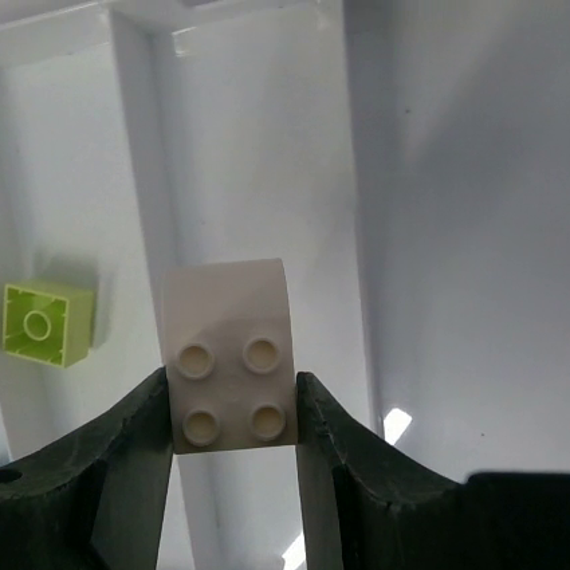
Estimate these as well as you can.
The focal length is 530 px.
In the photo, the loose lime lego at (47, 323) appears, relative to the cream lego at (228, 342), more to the left.
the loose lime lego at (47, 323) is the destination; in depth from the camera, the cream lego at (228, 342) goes farther
